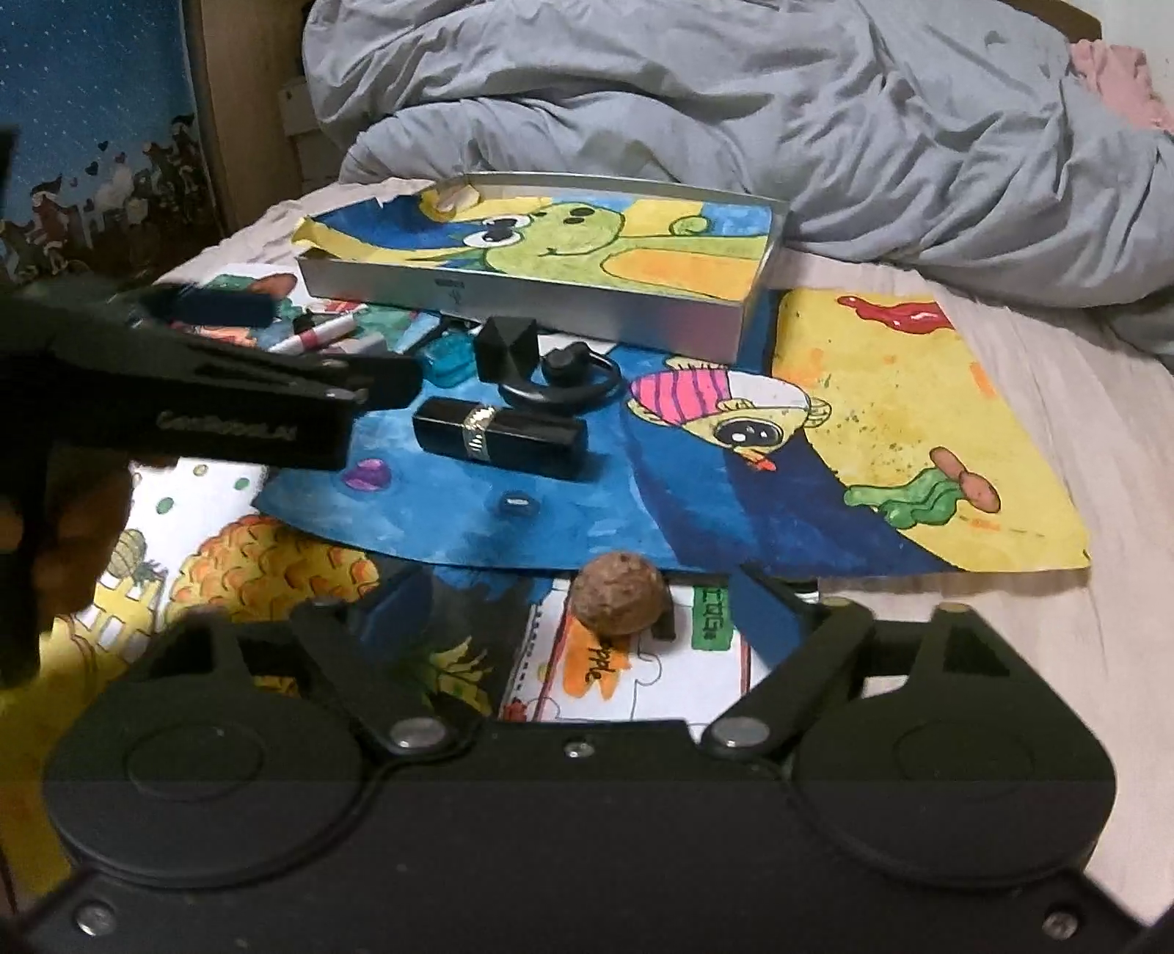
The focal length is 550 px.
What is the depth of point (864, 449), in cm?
22.5
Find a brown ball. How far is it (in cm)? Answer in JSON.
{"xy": [621, 602], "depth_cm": 15.4}
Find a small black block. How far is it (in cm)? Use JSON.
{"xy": [507, 346], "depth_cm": 28.0}
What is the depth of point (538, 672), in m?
0.161
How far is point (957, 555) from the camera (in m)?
0.170
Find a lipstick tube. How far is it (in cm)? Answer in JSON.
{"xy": [500, 437], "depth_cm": 22.7}
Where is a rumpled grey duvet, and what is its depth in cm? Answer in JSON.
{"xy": [808, 111], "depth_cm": 40.6}
